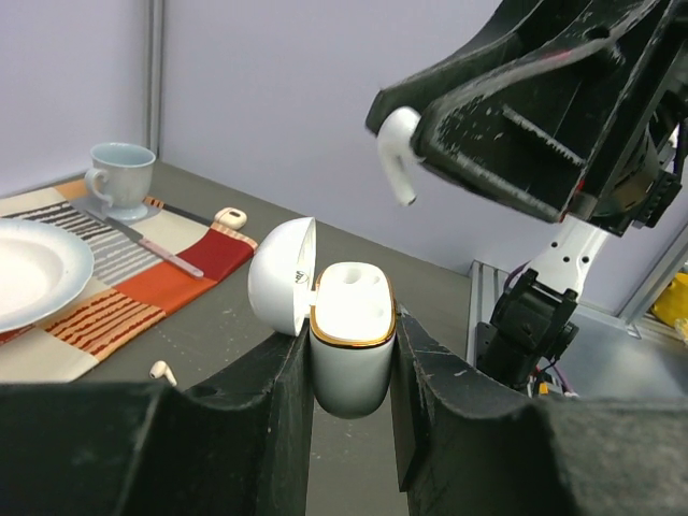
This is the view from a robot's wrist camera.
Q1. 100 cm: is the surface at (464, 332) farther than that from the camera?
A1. No

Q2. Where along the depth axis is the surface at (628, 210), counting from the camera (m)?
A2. Maybe 0.272 m.

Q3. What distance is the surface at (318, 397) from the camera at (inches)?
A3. 4.4 in from the camera.

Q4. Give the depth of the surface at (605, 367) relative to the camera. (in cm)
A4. Approximately 65.2 cm.

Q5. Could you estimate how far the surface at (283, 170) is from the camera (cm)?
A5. Somewhere near 85.3 cm.

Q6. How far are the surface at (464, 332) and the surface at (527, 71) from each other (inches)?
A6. Estimated: 21.0 in.

